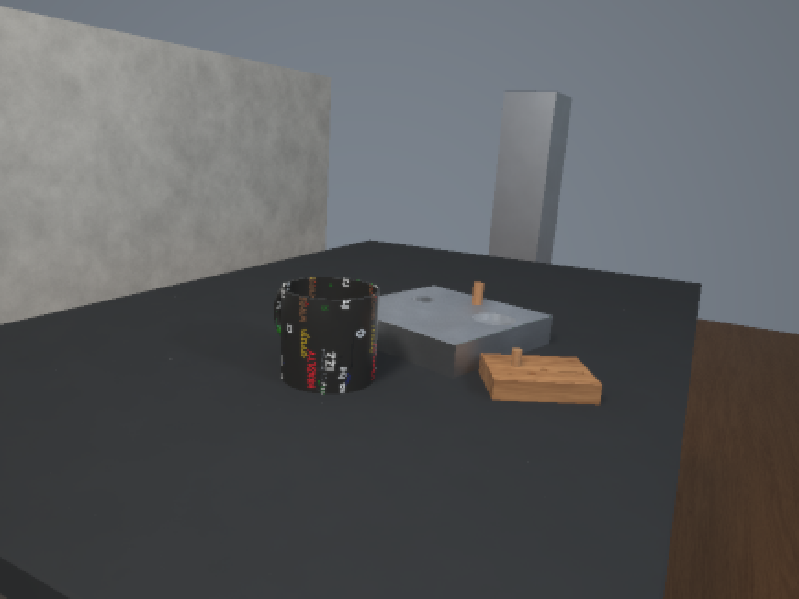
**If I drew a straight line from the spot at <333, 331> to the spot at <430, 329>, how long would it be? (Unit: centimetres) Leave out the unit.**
14.5

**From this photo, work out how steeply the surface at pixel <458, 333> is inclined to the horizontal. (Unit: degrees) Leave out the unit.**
1

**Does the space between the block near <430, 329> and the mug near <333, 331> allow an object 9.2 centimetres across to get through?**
no

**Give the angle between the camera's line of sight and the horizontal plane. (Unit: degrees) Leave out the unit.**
14

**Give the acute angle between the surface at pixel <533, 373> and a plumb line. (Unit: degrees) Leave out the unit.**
88

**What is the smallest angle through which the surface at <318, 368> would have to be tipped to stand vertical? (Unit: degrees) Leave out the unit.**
0

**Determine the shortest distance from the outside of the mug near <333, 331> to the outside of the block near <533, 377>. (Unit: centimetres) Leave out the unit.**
10.9

